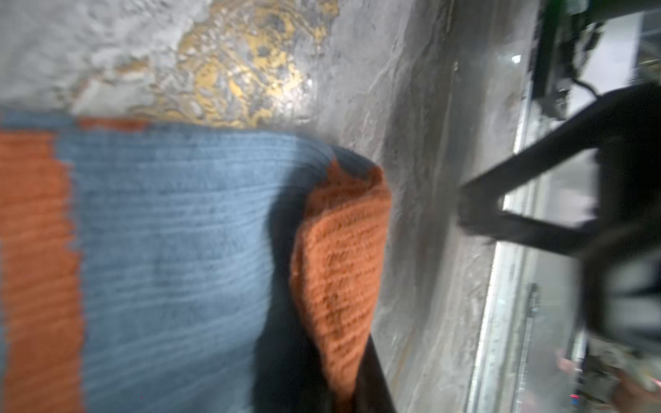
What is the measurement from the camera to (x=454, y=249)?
0.152 metres

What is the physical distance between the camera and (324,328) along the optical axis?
0.069 m

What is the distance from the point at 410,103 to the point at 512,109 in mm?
115

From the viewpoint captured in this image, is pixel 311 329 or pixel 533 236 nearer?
pixel 311 329

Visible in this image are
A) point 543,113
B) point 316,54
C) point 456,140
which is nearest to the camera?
point 316,54

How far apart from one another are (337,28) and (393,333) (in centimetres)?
11.6

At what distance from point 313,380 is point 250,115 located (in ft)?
0.207

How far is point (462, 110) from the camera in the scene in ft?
0.443

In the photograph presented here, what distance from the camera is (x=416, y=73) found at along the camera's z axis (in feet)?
0.353

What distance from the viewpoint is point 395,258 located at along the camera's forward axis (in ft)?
0.387

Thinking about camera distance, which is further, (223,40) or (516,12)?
(516,12)

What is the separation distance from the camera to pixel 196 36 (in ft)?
0.198

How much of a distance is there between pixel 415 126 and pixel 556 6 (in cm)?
17.4

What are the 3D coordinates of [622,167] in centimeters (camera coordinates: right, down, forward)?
(10.2, -1.3, 9.0)

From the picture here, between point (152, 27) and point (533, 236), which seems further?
point (533, 236)

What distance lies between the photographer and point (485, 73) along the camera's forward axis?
0.144 meters

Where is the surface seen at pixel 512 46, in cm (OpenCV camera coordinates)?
(11.5, -9.4, 16.2)

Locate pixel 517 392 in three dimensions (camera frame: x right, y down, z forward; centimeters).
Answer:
(16.7, 15.4, 24.4)

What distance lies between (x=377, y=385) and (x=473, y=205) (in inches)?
2.36

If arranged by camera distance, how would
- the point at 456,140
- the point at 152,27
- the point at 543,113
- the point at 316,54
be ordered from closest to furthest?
the point at 152,27 < the point at 316,54 < the point at 456,140 < the point at 543,113

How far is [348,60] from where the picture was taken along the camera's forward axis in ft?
0.283

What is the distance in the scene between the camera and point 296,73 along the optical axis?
2.99 inches
